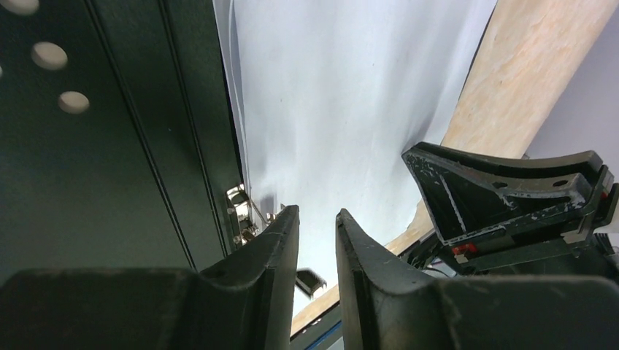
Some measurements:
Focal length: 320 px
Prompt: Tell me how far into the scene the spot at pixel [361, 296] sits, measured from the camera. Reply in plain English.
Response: I'd estimate 71 millimeters.

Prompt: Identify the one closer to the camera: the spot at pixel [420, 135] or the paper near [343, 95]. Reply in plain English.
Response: It looks like the paper near [343, 95] is nearer.

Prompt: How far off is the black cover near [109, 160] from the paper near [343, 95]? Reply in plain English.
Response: I'd say 120 millimeters.

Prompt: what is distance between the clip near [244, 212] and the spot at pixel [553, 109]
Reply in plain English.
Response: approx 667 millimeters

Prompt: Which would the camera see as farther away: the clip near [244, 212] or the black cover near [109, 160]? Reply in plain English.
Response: My answer is the clip.

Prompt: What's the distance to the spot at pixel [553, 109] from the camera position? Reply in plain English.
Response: Somewhere near 598 millimeters.

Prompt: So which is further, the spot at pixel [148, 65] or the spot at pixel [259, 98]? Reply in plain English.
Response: the spot at pixel [259, 98]

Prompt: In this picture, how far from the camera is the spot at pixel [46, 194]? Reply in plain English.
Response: 109 millimeters, roughly.

